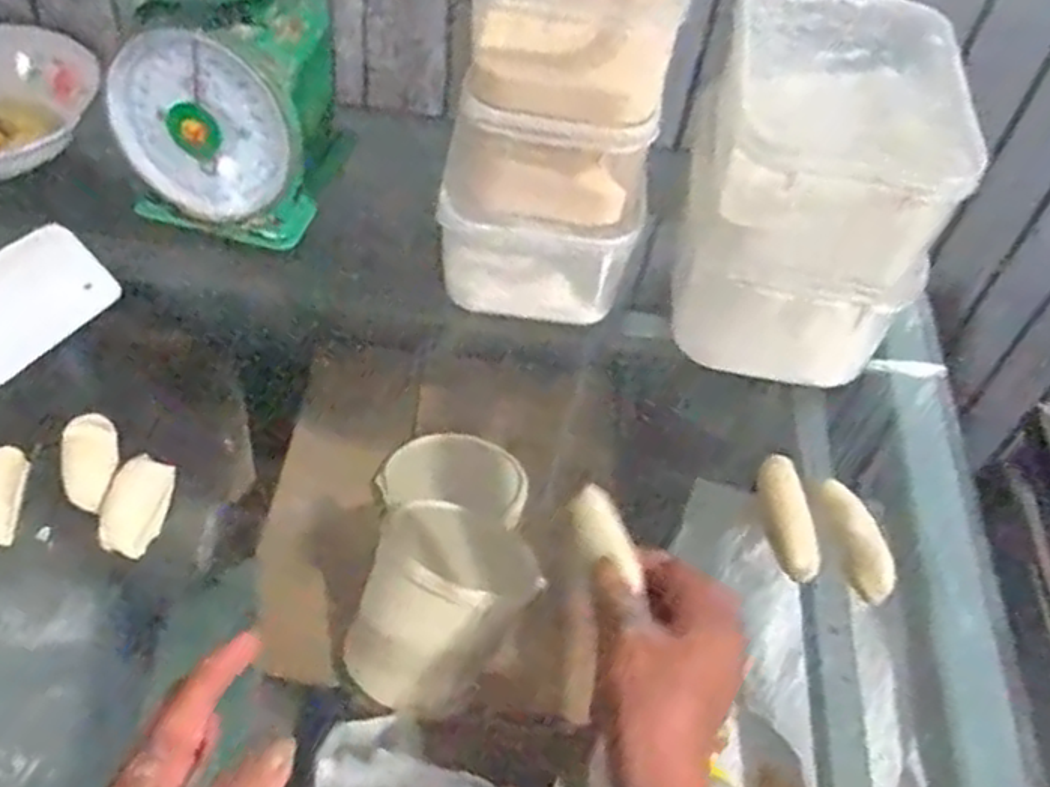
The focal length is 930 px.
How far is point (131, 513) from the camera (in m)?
0.520
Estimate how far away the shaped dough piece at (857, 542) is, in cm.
54.6
